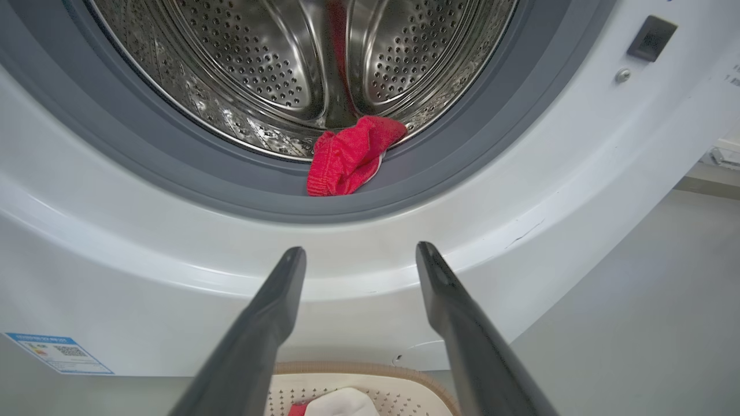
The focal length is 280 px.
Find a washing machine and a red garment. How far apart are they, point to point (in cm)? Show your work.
Washing machine: pixel (115, 260), depth ≈ 19.5 cm
Red garment: pixel (350, 155), depth ≈ 20.3 cm
Offset across the image ≈ 18.4 cm
Depth offset = 20.3 - 19.5 = 0.8 cm
Distance = sqrt(offset across the image^2 + depth offset^2) = sqrt(18.4^2 + 0.8^2) = 18.4 cm
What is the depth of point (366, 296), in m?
0.249
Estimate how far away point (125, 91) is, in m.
0.168
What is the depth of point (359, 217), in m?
0.211
